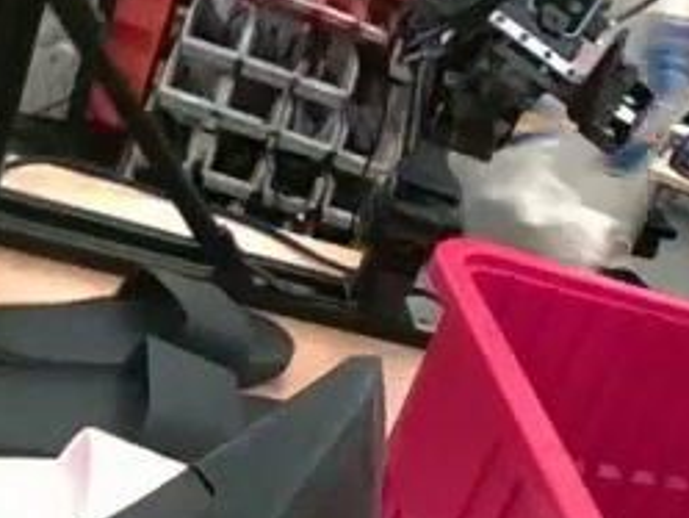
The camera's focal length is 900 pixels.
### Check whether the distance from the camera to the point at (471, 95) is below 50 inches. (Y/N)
Y

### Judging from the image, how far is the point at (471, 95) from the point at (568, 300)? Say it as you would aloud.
seven inches

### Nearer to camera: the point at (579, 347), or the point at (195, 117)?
the point at (579, 347)

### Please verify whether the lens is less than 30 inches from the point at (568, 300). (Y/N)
Y

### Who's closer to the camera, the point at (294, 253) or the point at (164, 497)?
the point at (164, 497)

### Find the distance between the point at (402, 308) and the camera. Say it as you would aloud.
thirty-four inches

